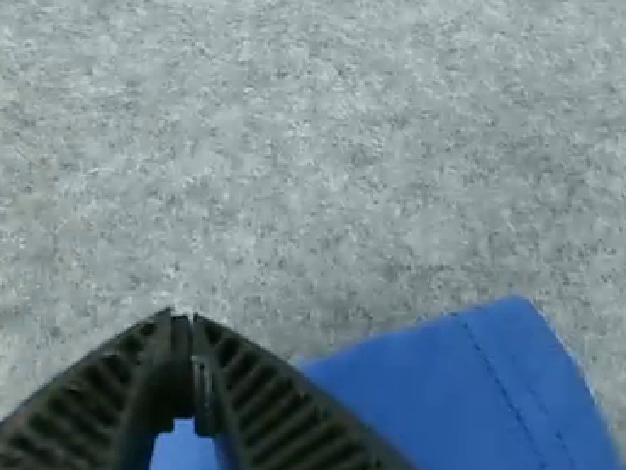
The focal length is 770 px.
[request] depth of the spot at (555, 438)
[reply] 0.176 metres or so.
[request] Which lies at a shorter distance from the camera: the spot at (139, 9) or the blue shirt at (421, 397)?
[reply] Closer: the blue shirt at (421, 397)
[request] How do the spot at (73, 73) and the spot at (263, 363) compare, which is closer to the camera?
[reply] The spot at (263, 363).
[request] How much farther from the camera is the spot at (2, 100) than the spot at (263, 462)?
[reply] 0.118 metres behind.
[request] How long would a straight line from the blue shirt at (421, 397) to the spot at (73, 73) be?
[reply] Estimated: 0.137 metres.
[request] What is the distance between the spot at (2, 100) and the spot at (139, 9), measured point to point?
[reply] Just about 0.054 metres.
[request] Estimate how far from the lens the spot at (394, 285) is.
[reply] 0.213 metres or so.
[request] Distance between the spot at (263, 462) and the spot at (263, 363) please
[reply] About 0.021 metres, straight-line.
